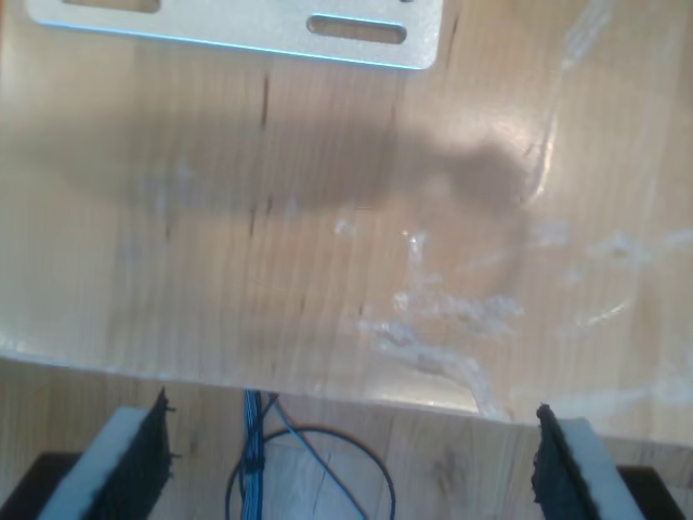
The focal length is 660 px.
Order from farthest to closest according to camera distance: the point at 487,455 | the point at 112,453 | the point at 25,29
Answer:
the point at 487,455
the point at 25,29
the point at 112,453

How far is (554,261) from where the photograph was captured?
223 millimetres

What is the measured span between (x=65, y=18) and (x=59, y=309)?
93 millimetres

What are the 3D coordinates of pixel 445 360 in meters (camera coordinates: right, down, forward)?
(0.031, 0.035, 0.228)

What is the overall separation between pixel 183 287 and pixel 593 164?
0.142 m

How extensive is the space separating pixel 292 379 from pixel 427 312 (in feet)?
0.170

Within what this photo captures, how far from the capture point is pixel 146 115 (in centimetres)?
21.3

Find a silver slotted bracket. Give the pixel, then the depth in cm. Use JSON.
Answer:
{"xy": [271, 27], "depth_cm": 20.6}

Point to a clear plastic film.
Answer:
[478, 315]

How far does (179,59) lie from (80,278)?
79mm

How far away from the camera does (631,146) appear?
21.6cm

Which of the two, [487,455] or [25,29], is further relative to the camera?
[487,455]

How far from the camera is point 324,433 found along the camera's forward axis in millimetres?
997

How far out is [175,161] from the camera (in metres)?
0.215

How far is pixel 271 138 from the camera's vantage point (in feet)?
0.704

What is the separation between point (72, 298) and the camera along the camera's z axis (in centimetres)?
22.1

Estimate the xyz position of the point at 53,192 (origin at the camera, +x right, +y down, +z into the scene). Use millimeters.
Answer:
(-98, -21, 216)

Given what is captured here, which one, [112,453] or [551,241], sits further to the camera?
[551,241]

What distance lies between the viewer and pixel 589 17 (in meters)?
0.210
